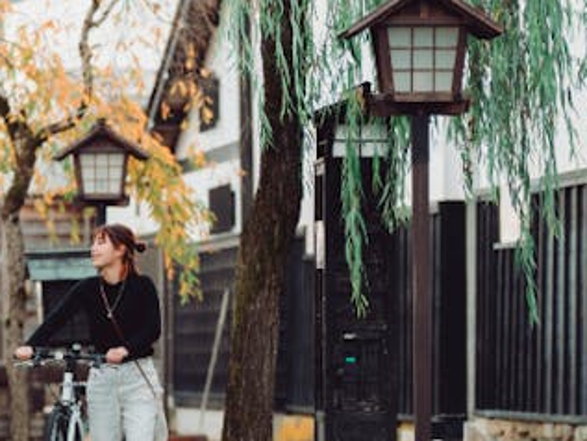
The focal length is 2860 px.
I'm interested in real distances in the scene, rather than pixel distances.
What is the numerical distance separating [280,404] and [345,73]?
18.5 metres

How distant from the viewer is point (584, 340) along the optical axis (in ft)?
74.1

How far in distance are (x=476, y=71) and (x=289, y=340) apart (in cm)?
1880

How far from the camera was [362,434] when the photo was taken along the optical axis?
48.8 feet

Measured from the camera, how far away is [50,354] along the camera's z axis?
15.7m

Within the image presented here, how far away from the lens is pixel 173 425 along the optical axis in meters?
38.7

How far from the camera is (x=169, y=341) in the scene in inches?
1546

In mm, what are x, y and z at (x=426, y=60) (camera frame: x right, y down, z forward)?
(623, -748, 13362)

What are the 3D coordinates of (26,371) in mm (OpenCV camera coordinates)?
(-2454, 1389, 26345)

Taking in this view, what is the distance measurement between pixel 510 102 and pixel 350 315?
145cm

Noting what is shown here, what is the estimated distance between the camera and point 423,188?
13502mm

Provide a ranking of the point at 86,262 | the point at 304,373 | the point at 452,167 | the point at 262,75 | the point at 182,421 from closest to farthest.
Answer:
the point at 262,75, the point at 86,262, the point at 452,167, the point at 304,373, the point at 182,421

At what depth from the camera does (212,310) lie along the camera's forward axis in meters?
36.8

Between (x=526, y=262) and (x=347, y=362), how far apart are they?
3.62ft

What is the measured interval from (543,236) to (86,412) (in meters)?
8.19

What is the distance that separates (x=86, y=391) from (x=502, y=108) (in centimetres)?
303

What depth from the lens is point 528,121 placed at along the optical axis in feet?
47.6

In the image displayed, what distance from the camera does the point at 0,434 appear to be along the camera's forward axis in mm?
36415

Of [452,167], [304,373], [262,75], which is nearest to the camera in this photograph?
[262,75]

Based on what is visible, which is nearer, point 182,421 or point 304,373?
point 304,373

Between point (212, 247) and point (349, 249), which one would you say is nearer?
point (349, 249)

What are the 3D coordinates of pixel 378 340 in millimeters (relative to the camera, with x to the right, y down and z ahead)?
(446, 625, 14948)

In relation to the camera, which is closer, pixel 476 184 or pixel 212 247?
pixel 476 184
